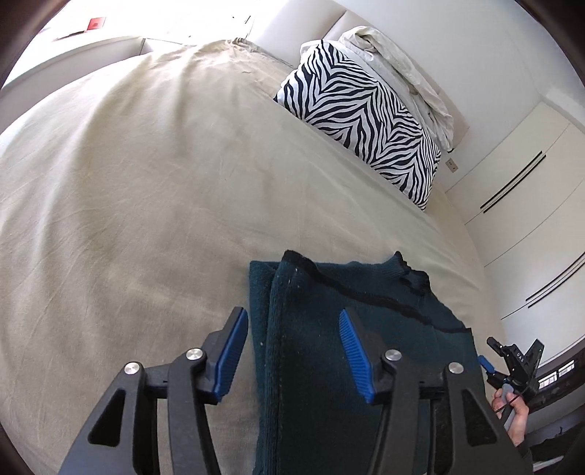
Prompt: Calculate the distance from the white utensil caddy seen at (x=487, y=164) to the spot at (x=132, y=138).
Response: white utensil caddy not found

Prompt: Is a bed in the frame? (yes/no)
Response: yes

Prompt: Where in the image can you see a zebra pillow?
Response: (x=369, y=121)

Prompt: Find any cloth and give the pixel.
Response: (x=329, y=329)

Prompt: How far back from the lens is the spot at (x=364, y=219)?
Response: 345 mm

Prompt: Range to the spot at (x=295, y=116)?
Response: 516 mm

